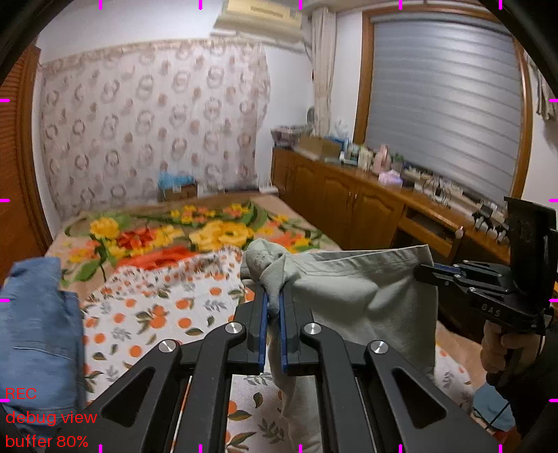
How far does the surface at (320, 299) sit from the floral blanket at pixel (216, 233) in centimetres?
Roughly 90.0cm.

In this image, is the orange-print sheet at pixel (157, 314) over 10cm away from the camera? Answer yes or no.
Yes

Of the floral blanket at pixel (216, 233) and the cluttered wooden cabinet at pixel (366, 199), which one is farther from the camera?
The cluttered wooden cabinet.

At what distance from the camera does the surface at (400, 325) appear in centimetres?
Depth: 14.2cm.

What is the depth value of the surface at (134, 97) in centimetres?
Roughly 119.6cm from the viewpoint.

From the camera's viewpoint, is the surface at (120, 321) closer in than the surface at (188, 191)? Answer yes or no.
Yes

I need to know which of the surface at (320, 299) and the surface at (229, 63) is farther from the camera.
I think the surface at (229, 63).

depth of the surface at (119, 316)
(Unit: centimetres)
It's roughly 25.8cm from the lens.

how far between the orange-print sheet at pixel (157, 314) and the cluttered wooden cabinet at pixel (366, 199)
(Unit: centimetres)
Roughly 133.1cm.

